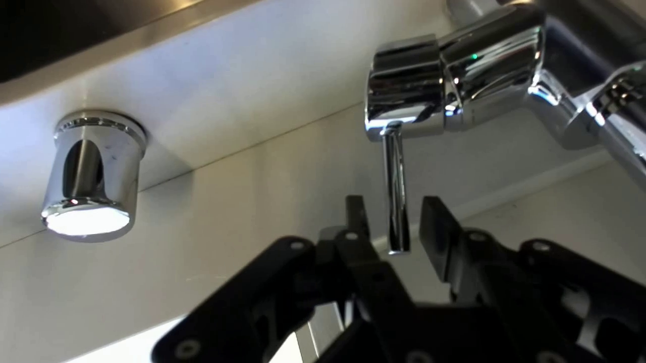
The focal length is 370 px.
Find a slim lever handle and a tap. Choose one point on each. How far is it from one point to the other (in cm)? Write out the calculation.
Slim lever handle: at (391, 135), depth ≈ 17.5 cm
Tap: at (543, 56), depth ≈ 15.9 cm
Difference across the image ≈ 7.0 cm
Depth difference = 17.5 - 15.9 = 1.6 cm
Distance = √(difference across the image² + depth difference²) = √(7.0² + 1.6²) = 7.2 cm
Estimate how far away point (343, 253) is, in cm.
11.7
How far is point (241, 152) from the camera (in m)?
0.27
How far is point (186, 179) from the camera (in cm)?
26.5
